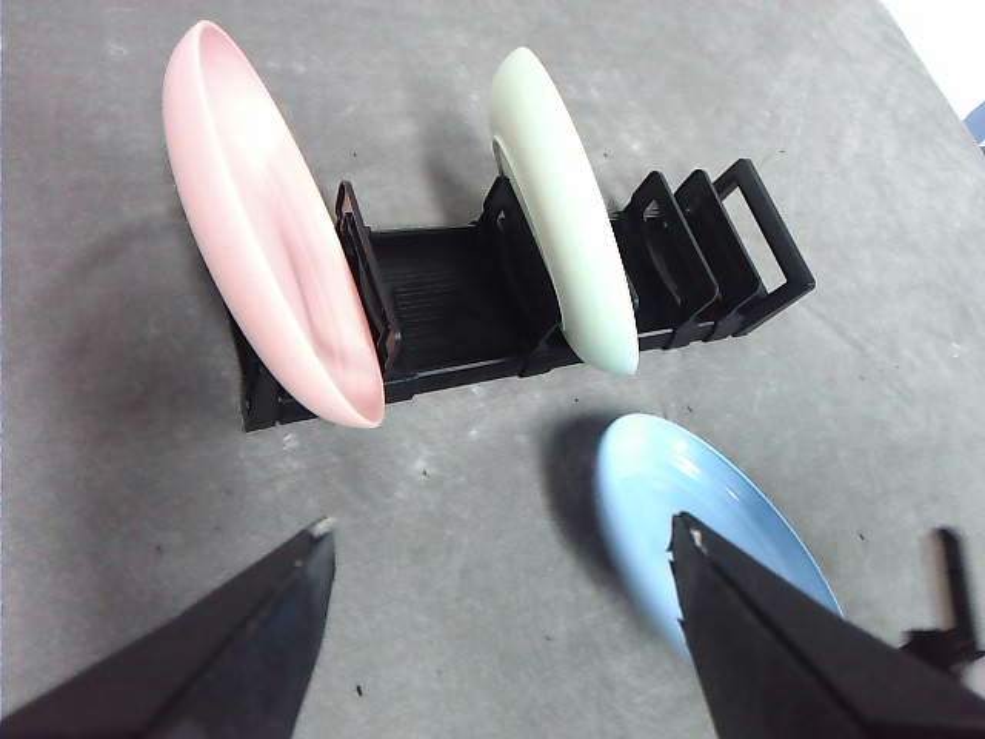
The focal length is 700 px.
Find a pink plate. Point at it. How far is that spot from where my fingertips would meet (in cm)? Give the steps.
Where the fingertips would meet: at (509, 538), depth ≈ 12.3 cm
Pink plate: at (316, 304), depth ≈ 39.1 cm
Forward = object depth − fingertip depth = 39.1 − 12.3 = 26.8 cm
Right of the fingertips ≈ -10.6 cm
Down from the fingertips ≈ -6.7 cm
Total distance = √(forward² + right² + down²) = √(26.8² + (-10.6)² + (-6.7)²) = 29.6 cm
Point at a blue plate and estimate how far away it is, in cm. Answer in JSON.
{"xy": [657, 470], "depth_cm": 48.5}
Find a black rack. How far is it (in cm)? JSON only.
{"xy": [459, 300], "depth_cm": 48.5}
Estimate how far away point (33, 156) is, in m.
0.42
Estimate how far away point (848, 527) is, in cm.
53.8
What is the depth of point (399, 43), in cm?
57.8
